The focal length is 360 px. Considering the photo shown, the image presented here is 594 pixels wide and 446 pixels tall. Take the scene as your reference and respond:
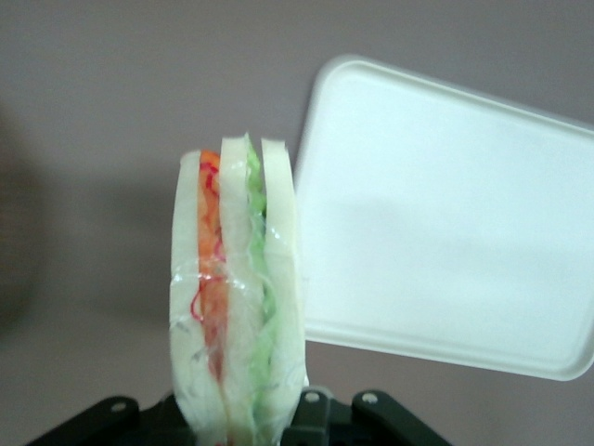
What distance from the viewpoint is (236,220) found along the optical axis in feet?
0.35

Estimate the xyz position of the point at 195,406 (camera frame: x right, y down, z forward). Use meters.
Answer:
(-0.027, 0.046, 0.093)

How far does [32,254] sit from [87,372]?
124mm

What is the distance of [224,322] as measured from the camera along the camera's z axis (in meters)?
0.10

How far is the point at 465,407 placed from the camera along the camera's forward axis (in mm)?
406

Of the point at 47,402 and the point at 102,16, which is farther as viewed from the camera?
the point at 47,402

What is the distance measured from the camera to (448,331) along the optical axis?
0.39 m

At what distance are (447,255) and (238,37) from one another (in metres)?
0.29

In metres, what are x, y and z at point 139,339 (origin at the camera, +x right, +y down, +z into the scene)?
(-0.155, 0.108, 0.347)

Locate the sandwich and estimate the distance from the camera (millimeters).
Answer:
(237, 307), 97 millimeters

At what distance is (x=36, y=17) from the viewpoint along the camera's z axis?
0.964 feet

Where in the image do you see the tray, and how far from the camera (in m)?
(445, 223), 0.365 m

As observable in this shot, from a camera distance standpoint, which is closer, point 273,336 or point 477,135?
point 273,336

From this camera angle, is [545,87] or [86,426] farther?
[545,87]

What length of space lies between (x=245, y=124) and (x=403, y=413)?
0.28 m

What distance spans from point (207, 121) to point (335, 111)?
0.385ft

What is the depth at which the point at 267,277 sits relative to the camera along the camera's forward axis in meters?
0.10

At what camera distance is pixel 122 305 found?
34.0 cm

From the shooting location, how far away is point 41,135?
30.9 centimetres
